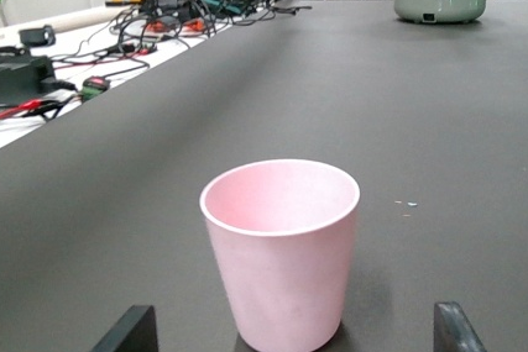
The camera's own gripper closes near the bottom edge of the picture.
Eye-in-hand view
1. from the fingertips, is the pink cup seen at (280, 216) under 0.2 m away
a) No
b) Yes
b
